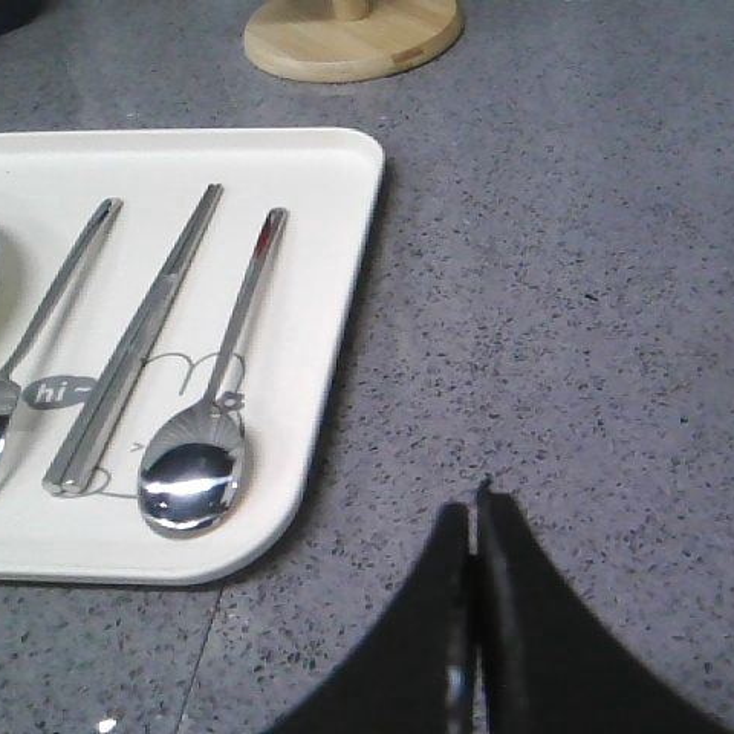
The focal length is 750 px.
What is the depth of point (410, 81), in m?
0.472
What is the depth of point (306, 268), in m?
0.352
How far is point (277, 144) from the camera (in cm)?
41.6
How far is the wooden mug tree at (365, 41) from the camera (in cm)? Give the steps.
True span ≈ 13.9 cm
Opposite edges: (245, 41), (454, 41)
Span in pixels = 454 − 245 = 209 px
Distance = focal length × true span / span in pixels = 750 × 13.9 / 209 = 49.9 cm
